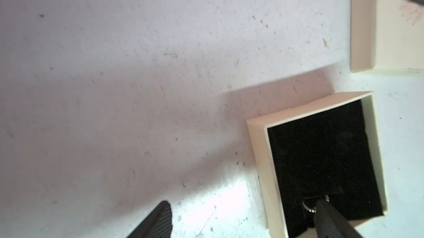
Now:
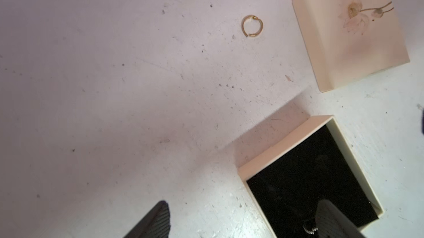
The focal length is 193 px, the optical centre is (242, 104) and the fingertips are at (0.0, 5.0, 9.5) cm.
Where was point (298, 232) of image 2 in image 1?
[296, 208]
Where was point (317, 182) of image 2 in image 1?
[332, 159]
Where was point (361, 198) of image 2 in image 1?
[372, 190]
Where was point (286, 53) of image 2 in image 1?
[331, 16]
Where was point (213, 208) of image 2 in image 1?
[206, 155]
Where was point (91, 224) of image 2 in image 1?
[41, 123]
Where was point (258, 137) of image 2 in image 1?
[277, 94]
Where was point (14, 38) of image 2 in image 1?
out of view
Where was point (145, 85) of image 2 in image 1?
out of view
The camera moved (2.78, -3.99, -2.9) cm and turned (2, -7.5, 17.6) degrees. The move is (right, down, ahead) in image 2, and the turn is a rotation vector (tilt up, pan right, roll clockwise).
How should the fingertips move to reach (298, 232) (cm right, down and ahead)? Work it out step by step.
In image 1: (296, 208)
Lens distortion: small
Without the rotation = (296, 208) rotated by (-2, 7.5, -17.6) degrees = (358, 196)
Shift in x = 358 - 298 = 60 px
Pixels from centre = 358 - 242 = 116 px
Depth = (focal length * move right - pixels from centre * move ahead) / shift = (193 * 2.78 - 116 * (-2.9)) / 60 = (536.54 - (-336.4)) / 60 = 872.94 / 60 = 14.5 cm
Right of the camera: about 4.2 cm
Down from the camera: about 9.0 cm
Offset = (right, down, depth) - fingertips = (4.2, 9.0, 14.5) - (0.0, 5.0, 9.5) = (4.2, 4.0, 5.0) cm
Between the fingers? no
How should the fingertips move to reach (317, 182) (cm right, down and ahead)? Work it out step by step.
In image 1: (332, 159)
Lens distortion: small
Without the rotation = (332, 159) rotated by (-2, 7.5, -17.6) degrees = (381, 134)
Shift in x = 381 - 317 = 64 px
Pixels from centre = 381 - 242 = 139 px
Depth = (focal length * move right - pixels from centre * move ahead) / shift = (193 * 2.78 - 139 * (-2.9)) / 64 = (536.54 - (-403.1)) / 64 = 939.64 / 64 = 14.7 cm
Right of the camera: about 5.7 cm
Down from the camera: about 5.6 cm
Offset = (right, down, depth) - fingertips = (5.7, 5.6, 14.7) - (0.0, 5.0, 9.5) = (5.7, 0.6, 5.2) cm
Between the fingers? no
